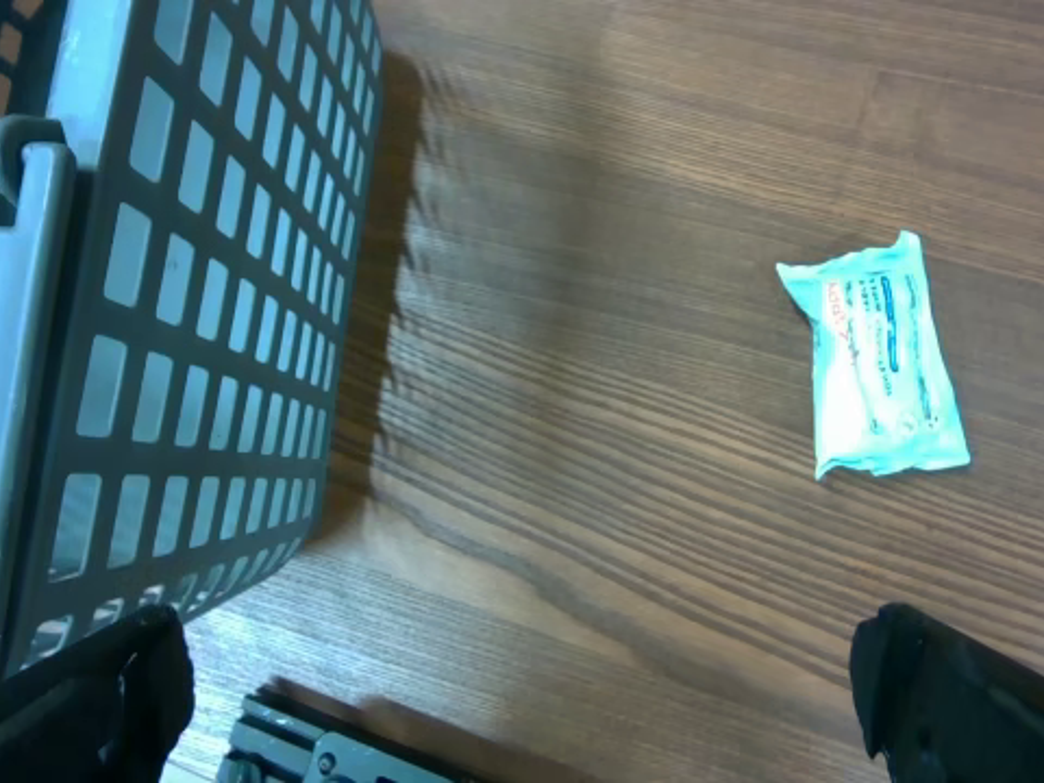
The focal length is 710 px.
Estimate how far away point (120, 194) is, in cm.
17.8
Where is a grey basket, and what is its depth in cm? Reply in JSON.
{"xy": [118, 477], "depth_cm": 19.6}
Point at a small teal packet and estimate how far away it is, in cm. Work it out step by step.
Location: (881, 381)
Endpoints: (844, 258), (894, 470)
Size in the image = √((894 − 844)² + (470 − 258)²) = 218 px
Real size ≈ 11.2 cm
Distance = focal length × real size ÷ size in the image = 710 × 11.2 ÷ 218 = 36.5 cm
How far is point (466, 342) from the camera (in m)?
0.422
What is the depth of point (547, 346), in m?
0.416
